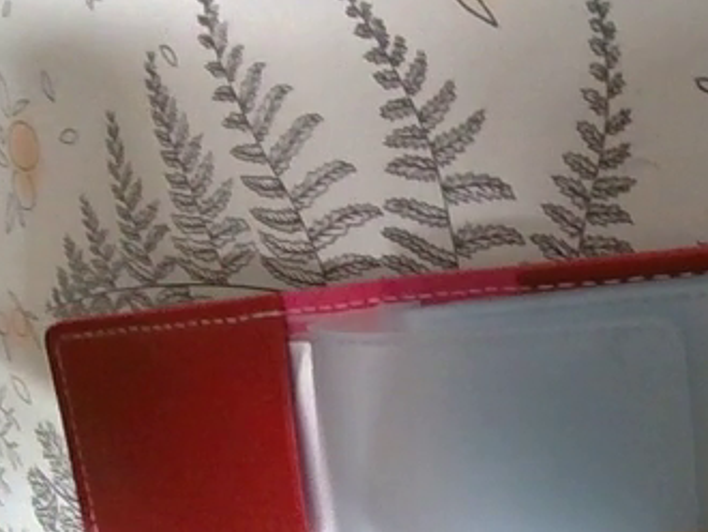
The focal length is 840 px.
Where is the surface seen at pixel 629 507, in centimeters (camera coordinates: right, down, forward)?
(3.4, 3.0, 10.2)

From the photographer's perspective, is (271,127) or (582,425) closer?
(582,425)

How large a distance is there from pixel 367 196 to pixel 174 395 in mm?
58

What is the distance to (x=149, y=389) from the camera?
0.161 metres

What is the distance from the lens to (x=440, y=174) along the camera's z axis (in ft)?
0.380

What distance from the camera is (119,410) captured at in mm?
166

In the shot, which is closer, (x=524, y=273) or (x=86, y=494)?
(x=524, y=273)

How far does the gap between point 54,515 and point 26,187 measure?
0.266 feet

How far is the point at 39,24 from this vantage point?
0.180 m

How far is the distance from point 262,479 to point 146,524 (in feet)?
0.120

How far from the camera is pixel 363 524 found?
0.130 m

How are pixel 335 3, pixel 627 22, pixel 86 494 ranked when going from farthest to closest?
1. pixel 86 494
2. pixel 335 3
3. pixel 627 22

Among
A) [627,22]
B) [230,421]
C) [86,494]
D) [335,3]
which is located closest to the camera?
[627,22]

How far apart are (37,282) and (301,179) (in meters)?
0.092

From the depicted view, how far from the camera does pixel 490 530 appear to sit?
116 mm

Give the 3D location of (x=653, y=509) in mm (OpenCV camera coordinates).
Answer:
(37, 30, 100)

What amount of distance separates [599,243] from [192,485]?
9.4 cm

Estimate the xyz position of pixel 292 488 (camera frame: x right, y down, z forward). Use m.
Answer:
(-0.010, 0.037, 0.141)

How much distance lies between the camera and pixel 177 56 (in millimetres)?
151

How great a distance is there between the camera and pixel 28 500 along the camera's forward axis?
0.723 ft

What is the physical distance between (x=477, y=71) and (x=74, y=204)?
0.105m

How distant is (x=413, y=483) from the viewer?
0.124 meters

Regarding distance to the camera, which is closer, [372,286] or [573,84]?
[573,84]
